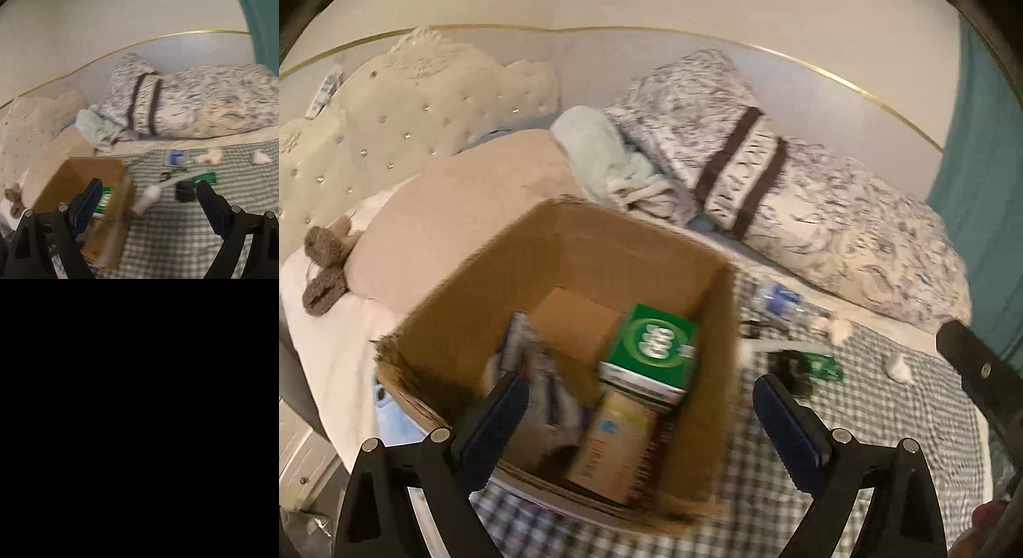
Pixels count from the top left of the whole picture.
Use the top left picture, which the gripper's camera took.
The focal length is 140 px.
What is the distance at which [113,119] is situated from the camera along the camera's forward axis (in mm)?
637

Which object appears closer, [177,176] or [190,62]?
[177,176]

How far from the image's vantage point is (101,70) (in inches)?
51.73

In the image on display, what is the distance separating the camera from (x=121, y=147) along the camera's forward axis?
0.706m

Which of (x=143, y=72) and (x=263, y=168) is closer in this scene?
(x=263, y=168)

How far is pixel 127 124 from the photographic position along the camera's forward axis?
60.2cm

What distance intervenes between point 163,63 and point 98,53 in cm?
71.9

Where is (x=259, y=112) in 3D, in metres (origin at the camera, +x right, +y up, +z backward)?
(0.531, 0.129, -0.417)

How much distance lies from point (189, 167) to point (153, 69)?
655mm

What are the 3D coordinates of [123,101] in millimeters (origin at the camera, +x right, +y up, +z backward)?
(-78, 178, -622)

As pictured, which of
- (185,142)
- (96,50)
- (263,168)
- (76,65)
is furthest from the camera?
(76,65)

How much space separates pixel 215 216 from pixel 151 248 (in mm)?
270

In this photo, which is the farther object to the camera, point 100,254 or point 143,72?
point 143,72

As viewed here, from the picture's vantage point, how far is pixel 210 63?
0.950 m

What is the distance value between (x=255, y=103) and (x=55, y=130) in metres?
1.553

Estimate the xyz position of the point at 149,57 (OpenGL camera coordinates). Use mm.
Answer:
(81, 774, -1104)

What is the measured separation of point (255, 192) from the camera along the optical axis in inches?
9.87

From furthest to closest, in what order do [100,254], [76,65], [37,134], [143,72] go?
[76,65] > [37,134] > [143,72] > [100,254]

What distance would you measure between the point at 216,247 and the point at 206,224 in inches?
2.70

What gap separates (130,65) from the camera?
816 millimetres

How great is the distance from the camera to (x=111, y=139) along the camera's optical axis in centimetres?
71.4

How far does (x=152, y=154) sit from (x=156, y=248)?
1.213 ft

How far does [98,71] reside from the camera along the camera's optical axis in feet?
4.365
